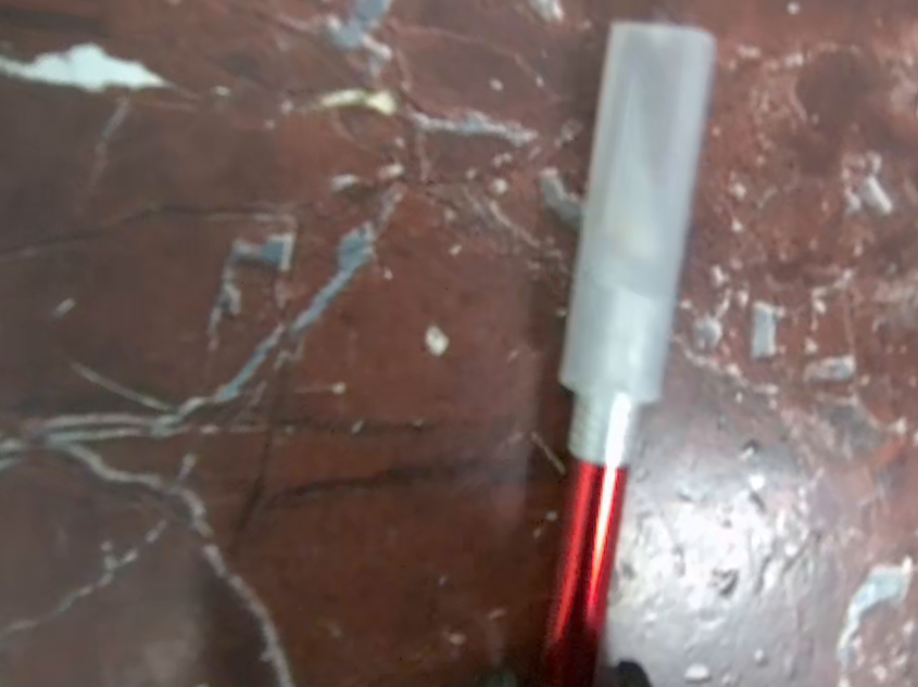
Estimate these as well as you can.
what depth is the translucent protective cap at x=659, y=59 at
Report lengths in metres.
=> 0.085 m
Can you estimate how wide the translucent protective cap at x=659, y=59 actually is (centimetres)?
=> 1.3 cm
